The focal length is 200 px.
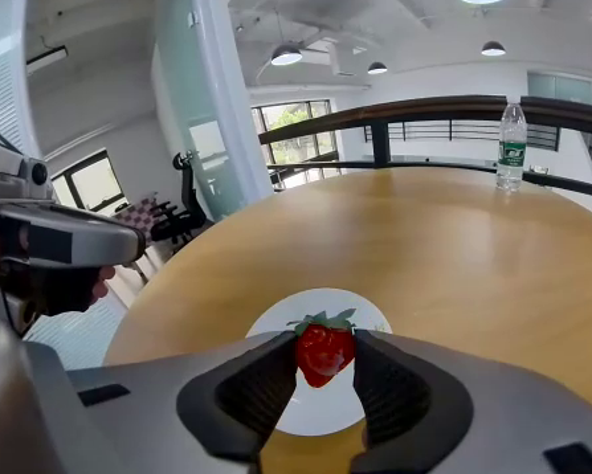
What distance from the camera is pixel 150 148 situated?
10.119 ft

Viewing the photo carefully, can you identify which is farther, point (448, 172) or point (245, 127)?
point (245, 127)

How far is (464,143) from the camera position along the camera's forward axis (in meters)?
3.794

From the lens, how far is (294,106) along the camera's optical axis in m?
4.956

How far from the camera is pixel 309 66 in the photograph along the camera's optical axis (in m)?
3.773

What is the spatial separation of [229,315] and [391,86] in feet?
22.692

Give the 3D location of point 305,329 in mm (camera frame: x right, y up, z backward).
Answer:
(4, -51, -105)

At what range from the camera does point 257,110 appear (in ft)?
14.726

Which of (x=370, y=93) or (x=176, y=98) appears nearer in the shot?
(x=176, y=98)

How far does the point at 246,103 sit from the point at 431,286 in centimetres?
122.6

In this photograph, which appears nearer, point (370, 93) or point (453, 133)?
point (453, 133)

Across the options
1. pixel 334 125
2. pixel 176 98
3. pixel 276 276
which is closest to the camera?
pixel 276 276

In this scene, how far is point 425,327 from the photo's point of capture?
0.523 ft

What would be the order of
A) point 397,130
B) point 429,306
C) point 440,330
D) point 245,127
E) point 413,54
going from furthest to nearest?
point 397,130
point 413,54
point 245,127
point 429,306
point 440,330

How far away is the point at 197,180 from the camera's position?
1865 mm

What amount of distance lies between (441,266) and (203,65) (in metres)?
1.359

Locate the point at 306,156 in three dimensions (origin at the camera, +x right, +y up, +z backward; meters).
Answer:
(0.268, 2.339, -5.586)

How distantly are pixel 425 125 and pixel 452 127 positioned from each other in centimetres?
76.6

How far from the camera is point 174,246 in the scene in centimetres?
243.9

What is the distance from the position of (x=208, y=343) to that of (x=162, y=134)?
4167mm

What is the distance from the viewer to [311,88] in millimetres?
4389

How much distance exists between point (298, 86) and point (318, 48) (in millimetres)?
1167

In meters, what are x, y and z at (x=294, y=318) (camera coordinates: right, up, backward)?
(-0.003, -0.091, -0.217)
